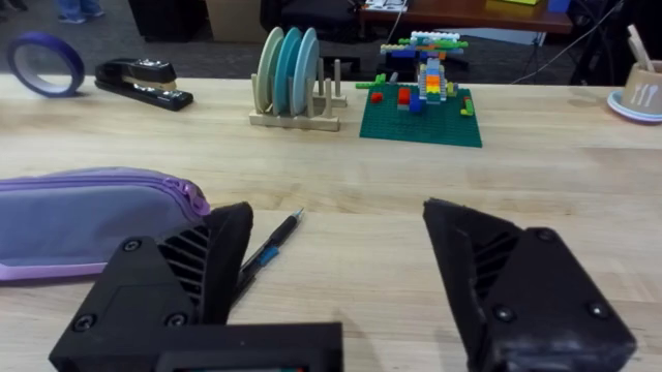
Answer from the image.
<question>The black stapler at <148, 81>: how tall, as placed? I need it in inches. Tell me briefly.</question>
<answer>The black stapler at <148, 81> stands 2.4 in high.</answer>
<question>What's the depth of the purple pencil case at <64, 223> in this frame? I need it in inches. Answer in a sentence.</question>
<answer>From the viewpoint of this photo, the purple pencil case at <64, 223> is 11.8 in away.</answer>
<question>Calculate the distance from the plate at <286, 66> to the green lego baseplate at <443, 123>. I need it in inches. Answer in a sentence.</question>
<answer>The straight-line distance between the plate at <286, 66> and the green lego baseplate at <443, 123> is 9.0 in.</answer>
